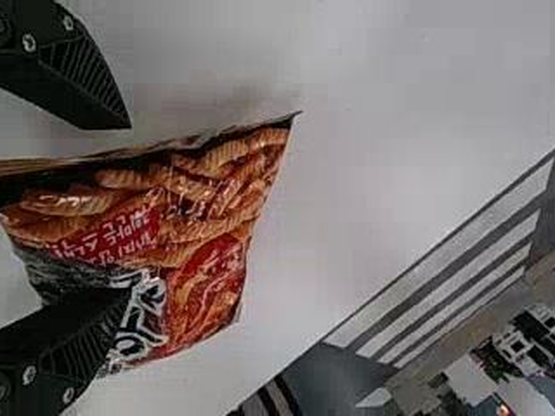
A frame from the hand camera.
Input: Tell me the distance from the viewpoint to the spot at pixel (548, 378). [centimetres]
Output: Approx. 1157.6 cm.
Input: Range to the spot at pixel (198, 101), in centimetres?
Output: Approx. 22.8 cm.
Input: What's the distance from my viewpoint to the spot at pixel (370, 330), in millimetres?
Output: Approx. 3555 mm.
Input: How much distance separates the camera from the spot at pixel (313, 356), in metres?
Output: Approx. 3.237 m.
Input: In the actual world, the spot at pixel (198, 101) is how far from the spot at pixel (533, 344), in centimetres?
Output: Approx. 930.3 cm.
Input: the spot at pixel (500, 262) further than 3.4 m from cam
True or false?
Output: True.
